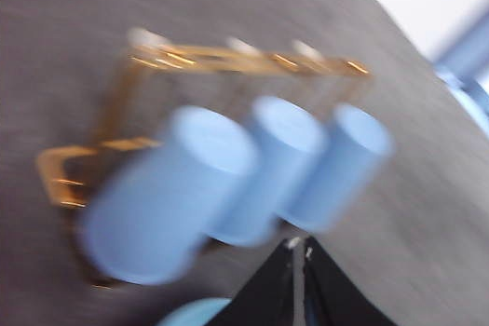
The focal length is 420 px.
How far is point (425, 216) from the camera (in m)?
0.62
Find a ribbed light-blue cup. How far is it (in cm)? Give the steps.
Pixel: (145, 224)
Edge pixels: (111, 275), (221, 115)
Span in the image = √((221 − 111)² + (275 − 115)²) = 194 px
Real span ≈ 13.1 cm
Depth = focal length × real span ÷ span in the image = 420 × 13.1 ÷ 194 = 28.4 cm
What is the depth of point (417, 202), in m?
0.63
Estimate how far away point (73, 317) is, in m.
0.30
